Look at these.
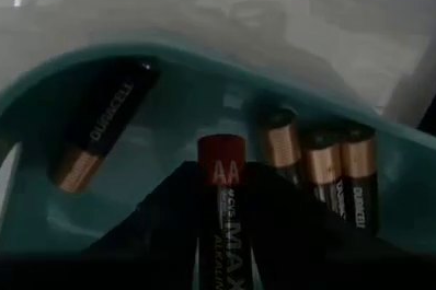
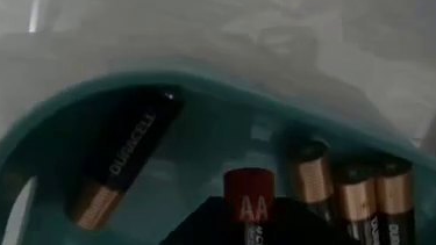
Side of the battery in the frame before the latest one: right.
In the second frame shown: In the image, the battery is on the right.
